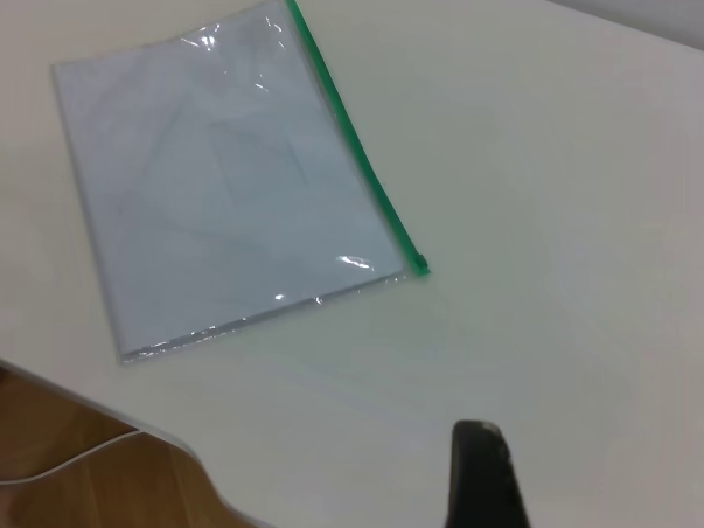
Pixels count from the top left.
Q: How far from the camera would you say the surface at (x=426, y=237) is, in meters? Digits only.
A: 0.572
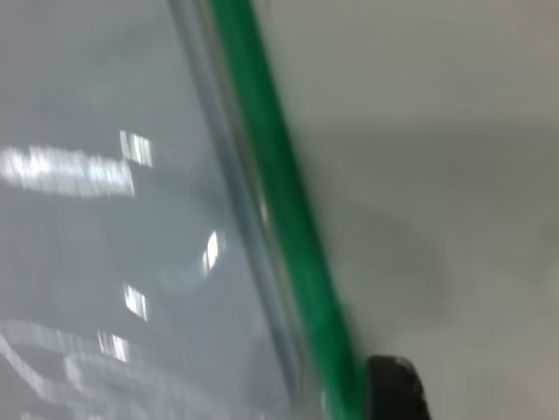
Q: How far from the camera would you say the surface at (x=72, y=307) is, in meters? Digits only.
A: 0.170
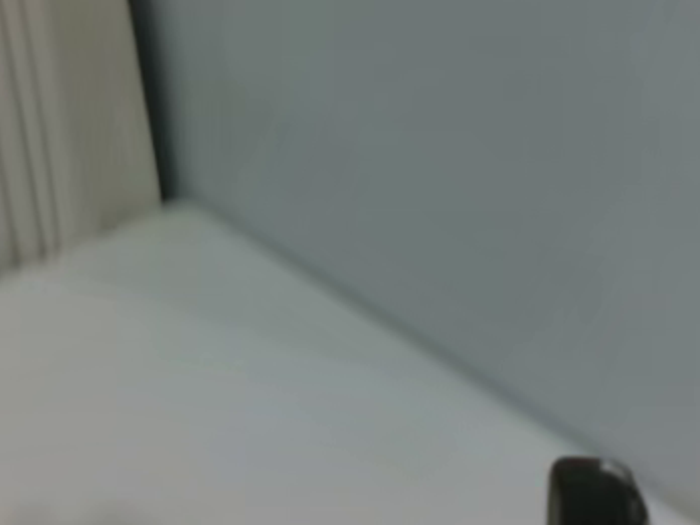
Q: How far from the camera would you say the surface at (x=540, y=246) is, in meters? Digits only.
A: 0.759
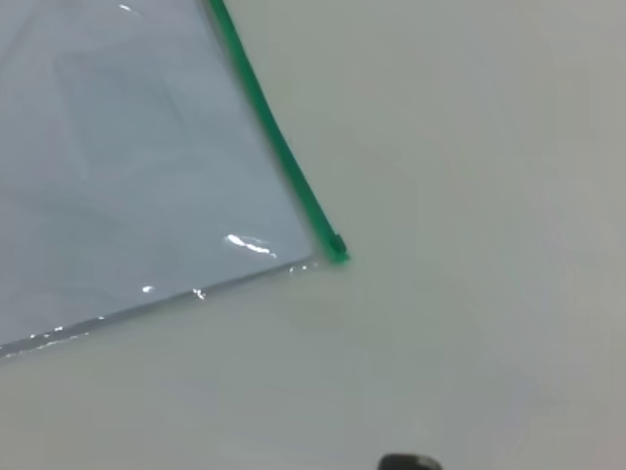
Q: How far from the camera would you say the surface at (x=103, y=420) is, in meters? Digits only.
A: 0.481
